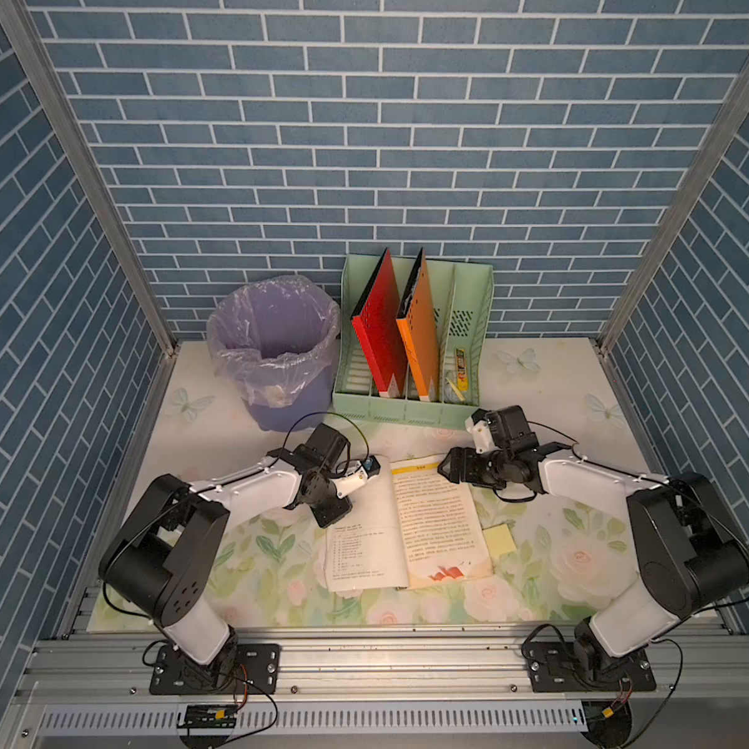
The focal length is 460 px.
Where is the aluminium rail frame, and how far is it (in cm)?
(714, 698), 77.3 cm
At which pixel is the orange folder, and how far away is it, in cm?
(415, 316), 87.9 cm
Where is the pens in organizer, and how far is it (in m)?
(462, 384), 1.128 m
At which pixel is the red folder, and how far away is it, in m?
(379, 323), 0.873 m
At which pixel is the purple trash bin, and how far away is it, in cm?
(273, 341), 104.0 cm
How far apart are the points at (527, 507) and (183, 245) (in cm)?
94.0
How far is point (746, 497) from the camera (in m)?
0.81
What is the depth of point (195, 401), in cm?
110.6
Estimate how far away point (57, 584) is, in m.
0.83
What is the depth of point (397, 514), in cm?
91.5
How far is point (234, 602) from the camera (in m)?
0.82
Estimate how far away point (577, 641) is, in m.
0.68
